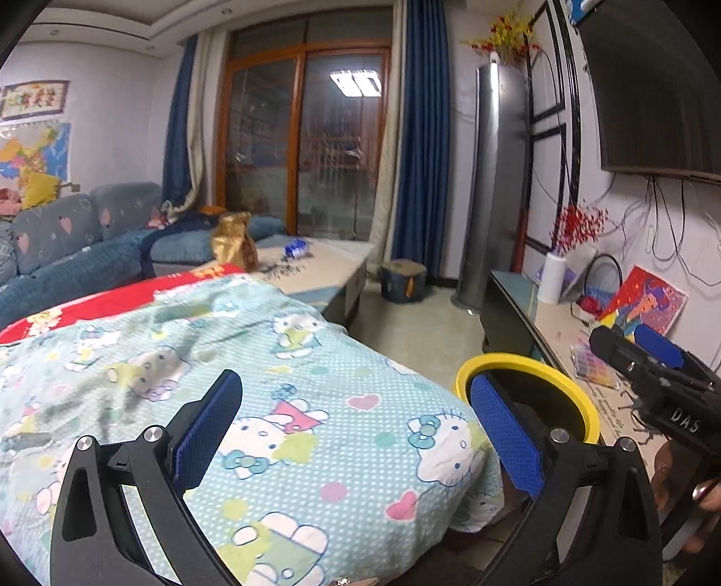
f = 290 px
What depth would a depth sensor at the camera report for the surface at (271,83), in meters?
2.07 metres.
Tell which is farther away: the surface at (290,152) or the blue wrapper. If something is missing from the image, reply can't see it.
The surface at (290,152).
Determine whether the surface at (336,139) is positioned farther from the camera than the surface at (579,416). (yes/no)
Yes.
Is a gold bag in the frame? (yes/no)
Yes.
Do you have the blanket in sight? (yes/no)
Yes.
